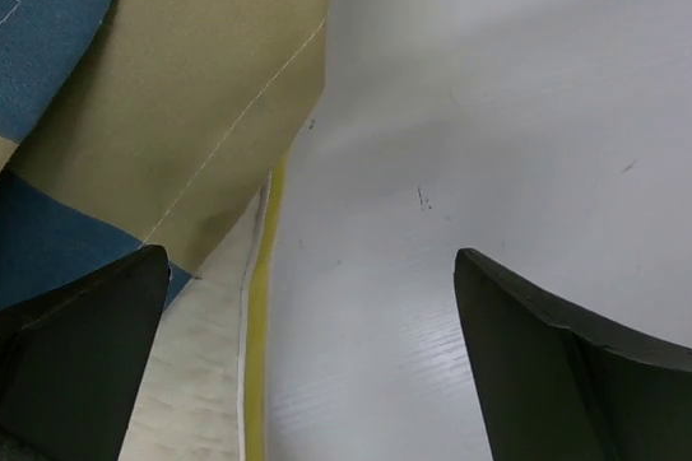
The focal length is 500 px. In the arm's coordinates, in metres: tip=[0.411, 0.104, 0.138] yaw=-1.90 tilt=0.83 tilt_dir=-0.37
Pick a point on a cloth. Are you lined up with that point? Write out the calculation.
Cloth: at (7, 7)
Going straight down, the gripper lands at: (308, 221)
Gap right in the image ≈ -0.101 m
Gap up in the image ≈ 0.081 m
Image right, in the arm's axes = (cos(yaw), sin(yaw)) = (cos(-1.90), sin(-1.90)) = (-0.323, -0.946)
Image up, in the arm's axes = (-sin(yaw), cos(yaw)) = (0.946, -0.323)
Move = gap right × image right + gap up × image up = -0.101 × (-0.323, -0.946) + 0.081 × (0.946, -0.323) = (0.109, 0.069) m
Goal = tip + move = (0.411, 0.104) + (0.109, 0.069) = (0.520, 0.173) m
Distance to move = √(0.109² + 0.069²) = 0.129 m
Lined up (within 0.02 m)? 0.129 ≥ 0.02, so no
